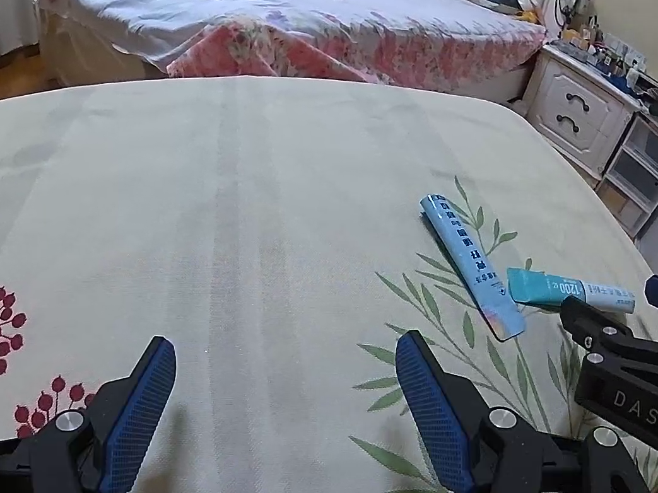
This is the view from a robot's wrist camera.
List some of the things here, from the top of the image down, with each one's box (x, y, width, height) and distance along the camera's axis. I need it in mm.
- floral blanket: [168, 19, 373, 74], 780 mm
- blue tube: [420, 195, 106, 147], 162 mm

